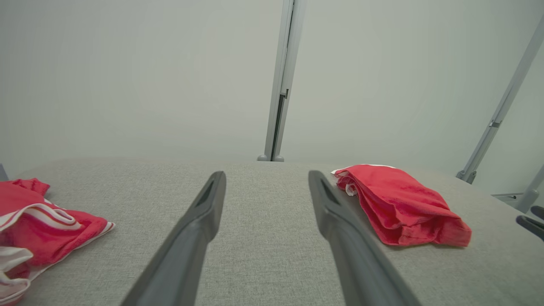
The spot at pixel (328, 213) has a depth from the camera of 80 millimetres.
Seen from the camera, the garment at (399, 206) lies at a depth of 289 millimetres.
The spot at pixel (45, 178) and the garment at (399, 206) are 569 millimetres apart.
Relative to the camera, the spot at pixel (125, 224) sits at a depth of 258 millimetres.
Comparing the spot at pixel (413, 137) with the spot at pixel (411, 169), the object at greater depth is the spot at pixel (413, 137).
